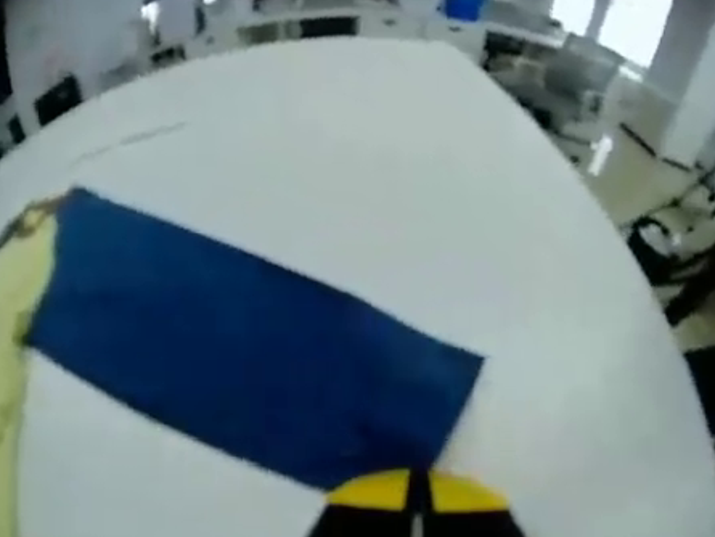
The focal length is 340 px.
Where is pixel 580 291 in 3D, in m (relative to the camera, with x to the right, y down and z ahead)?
(0.141, 0.011, 0.181)

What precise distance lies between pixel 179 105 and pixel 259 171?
0.342 m

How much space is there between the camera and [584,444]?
117mm

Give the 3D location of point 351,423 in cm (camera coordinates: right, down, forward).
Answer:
(-0.4, 6.6, 13.3)

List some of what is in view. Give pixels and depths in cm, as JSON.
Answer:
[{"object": "blue sleeve", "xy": [243, 341], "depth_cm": 16.2}]

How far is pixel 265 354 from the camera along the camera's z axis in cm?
15.7

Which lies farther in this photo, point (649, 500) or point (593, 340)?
point (593, 340)

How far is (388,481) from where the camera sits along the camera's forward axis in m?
0.092

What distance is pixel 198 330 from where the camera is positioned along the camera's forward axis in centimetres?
16.8

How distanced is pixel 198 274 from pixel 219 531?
0.145 m

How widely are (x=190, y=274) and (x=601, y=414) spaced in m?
0.249

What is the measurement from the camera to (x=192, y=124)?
1.248 ft

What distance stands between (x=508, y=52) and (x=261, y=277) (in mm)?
2999

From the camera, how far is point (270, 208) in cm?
23.8

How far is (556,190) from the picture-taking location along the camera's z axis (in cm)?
26.1

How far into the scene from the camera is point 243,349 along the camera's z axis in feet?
0.522

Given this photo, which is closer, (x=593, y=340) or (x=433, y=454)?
(x=433, y=454)
